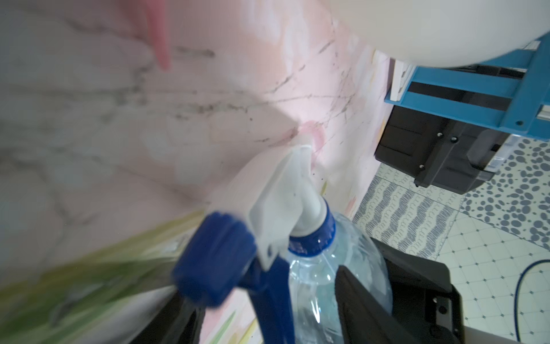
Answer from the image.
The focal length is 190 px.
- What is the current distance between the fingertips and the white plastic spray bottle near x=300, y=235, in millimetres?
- 25 mm
